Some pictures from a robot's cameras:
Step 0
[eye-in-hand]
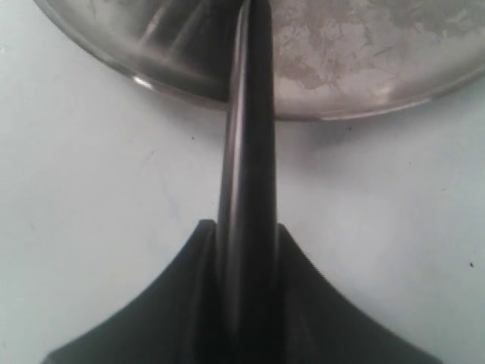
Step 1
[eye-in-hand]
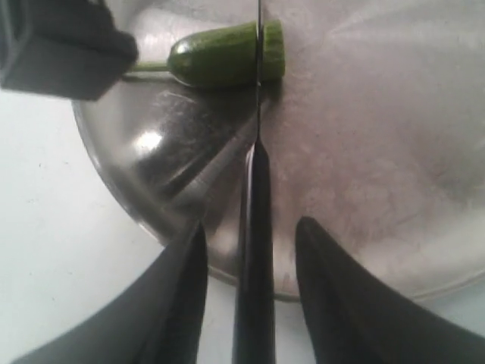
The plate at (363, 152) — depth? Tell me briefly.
The plate at (363, 152) sits 192 mm from the camera.

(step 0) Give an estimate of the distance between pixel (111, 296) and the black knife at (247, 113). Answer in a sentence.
The Euclidean distance from pixel (111, 296) to the black knife at (247, 113) measures 87 mm.

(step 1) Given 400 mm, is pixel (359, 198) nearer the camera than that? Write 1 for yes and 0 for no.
1

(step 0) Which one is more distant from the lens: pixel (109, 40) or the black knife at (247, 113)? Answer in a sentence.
Of pixel (109, 40) and the black knife at (247, 113), the more remote from the camera is pixel (109, 40).

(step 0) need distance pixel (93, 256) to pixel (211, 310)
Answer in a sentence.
Measured in 3D, the distance from pixel (93, 256) to pixel (211, 310) is 89 mm.

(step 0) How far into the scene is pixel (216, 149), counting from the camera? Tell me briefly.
From the lens, pixel (216, 149) is about 160 mm away.

